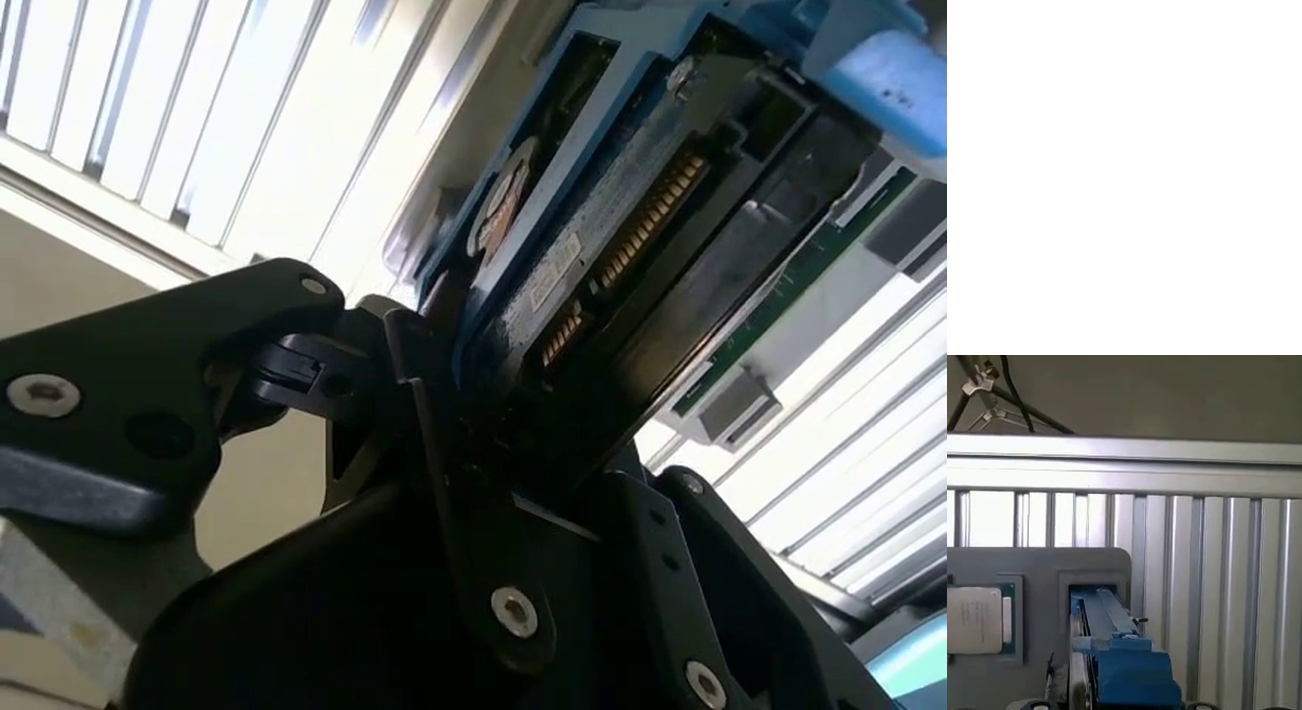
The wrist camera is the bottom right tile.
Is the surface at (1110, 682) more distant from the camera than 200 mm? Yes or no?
No

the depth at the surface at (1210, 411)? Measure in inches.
44.0 in

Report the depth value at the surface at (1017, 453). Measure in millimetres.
273 mm

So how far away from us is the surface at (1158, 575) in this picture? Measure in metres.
0.289 m

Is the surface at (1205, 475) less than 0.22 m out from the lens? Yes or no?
No

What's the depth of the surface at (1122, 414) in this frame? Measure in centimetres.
108.0 cm

